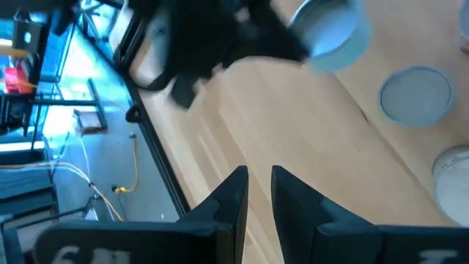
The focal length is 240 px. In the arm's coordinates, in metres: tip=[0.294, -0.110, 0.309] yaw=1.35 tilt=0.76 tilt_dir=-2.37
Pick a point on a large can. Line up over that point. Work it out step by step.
Large can: at (451, 161)
Spot straight below the gripper: (375, 153)
Offset right in the image ≈ 0.078 m
Offset up in the image ≈ -0.002 m
Image right, in the arm's axes = (cos(yaw), sin(yaw)) = (cos(1.35), sin(1.35)) = (0.219, 0.976)
Image up, in the arm's axes = (-sin(yaw), cos(yaw)) = (-0.976, 0.219)
Move = offset right × image right + offset up × image up = 0.078 × (0.219, 0.976) + (-0.002) × (-0.976, 0.219) = (0.019, 0.076) m
Target = tip + move = (0.294, -0.110) + (0.019, 0.076) = (0.313, -0.034) m
Distance to move = √(0.019² + 0.076²) = 0.078 m
Lined up to begin with (within 0.02 m)? 0.078 ≥ 0.02, so no
